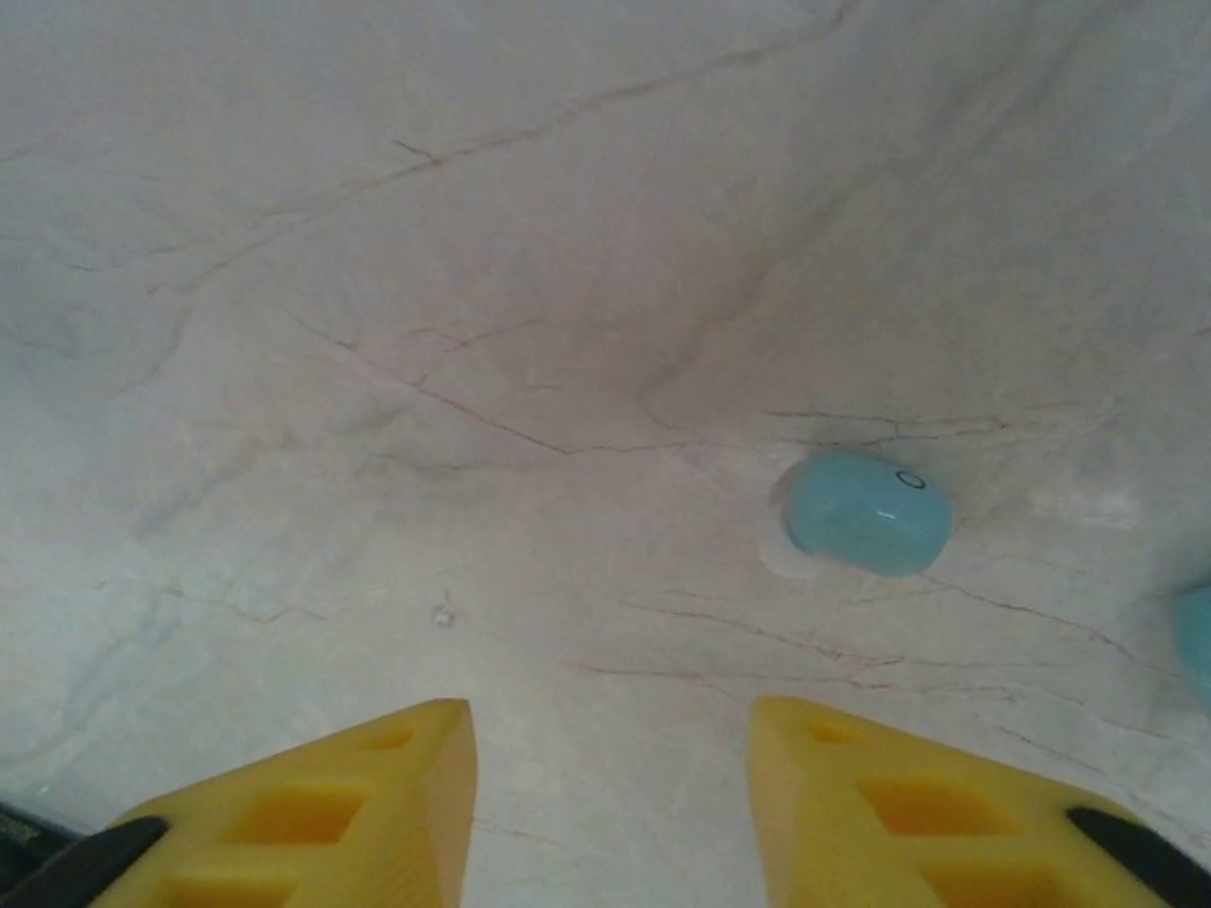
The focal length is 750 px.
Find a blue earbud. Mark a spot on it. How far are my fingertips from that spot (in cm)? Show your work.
Where the fingertips would meet: pixel (608, 736), depth ≈ 9.3 cm
Blue earbud: pixel (863, 511), depth ≈ 9.9 cm
Forward = object depth − fingertip depth = 9.9 − 9.3 = 0.6 cm
Right of the fingertips ≈ 3.4 cm
Down from the fingertips ≈ -2.8 cm
Total distance = √(forward² + right² + down²) = √(0.6² + 3.4² + (-2.8)²) = 4.4 cm
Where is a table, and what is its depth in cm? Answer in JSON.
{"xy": [379, 284], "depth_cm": 12.8}
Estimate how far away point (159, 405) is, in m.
0.166
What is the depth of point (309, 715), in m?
0.202
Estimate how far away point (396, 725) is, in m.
0.082
